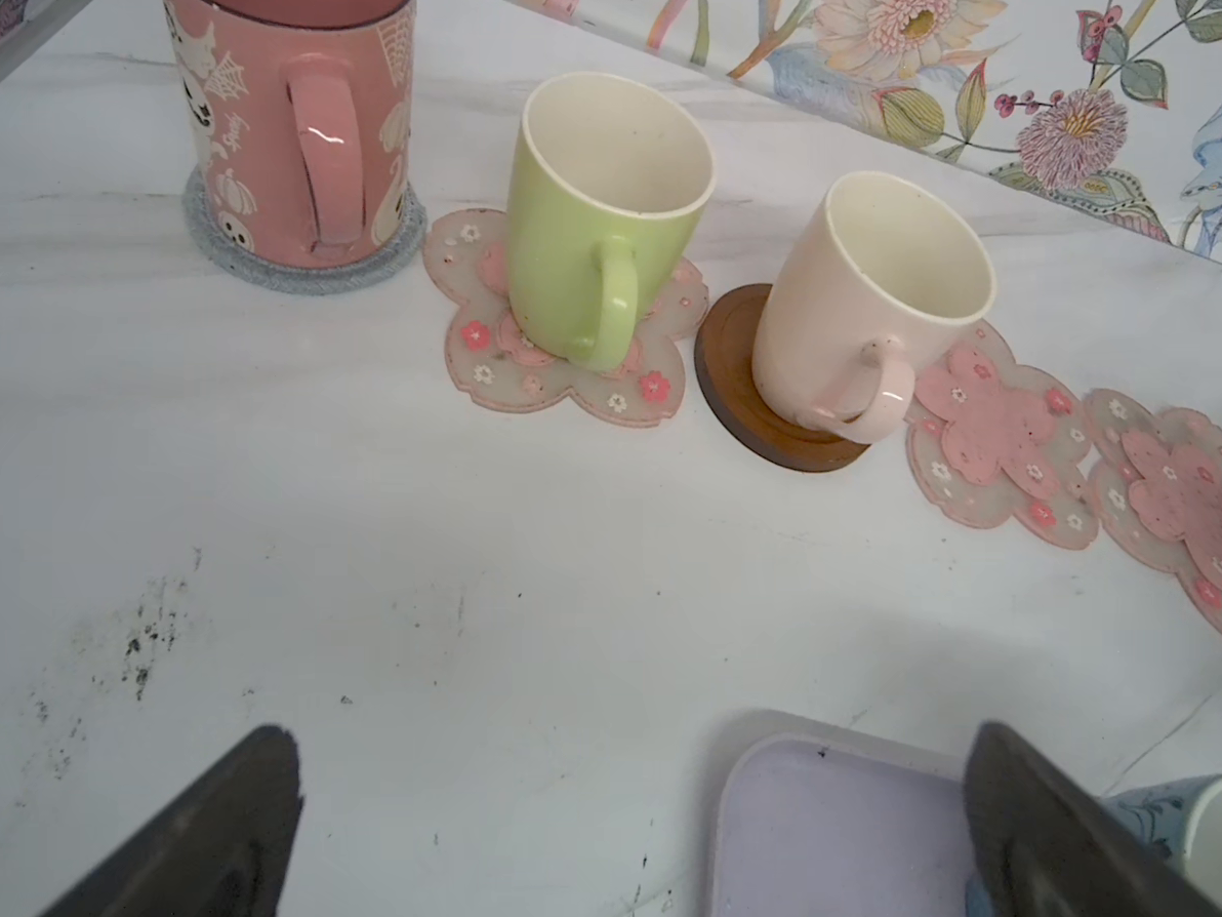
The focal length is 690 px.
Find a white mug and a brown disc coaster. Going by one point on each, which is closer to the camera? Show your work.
White mug: pixel (844, 286), depth: about 27.9 cm
Brown disc coaster: pixel (803, 449), depth: about 34.8 cm
Compare the depths: 27.9 < 34.8
Answer: white mug
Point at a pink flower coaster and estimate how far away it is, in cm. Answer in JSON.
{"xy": [1186, 517], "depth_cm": 41.7}
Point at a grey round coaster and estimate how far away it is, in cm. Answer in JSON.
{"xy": [256, 270], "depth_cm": 31.3}
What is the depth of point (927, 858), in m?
0.264
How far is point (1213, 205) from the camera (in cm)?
63.7
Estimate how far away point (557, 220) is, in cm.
26.6
